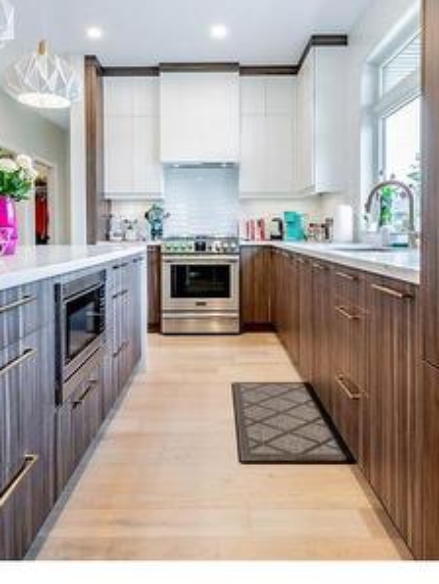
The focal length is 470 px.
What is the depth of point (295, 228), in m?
4.85
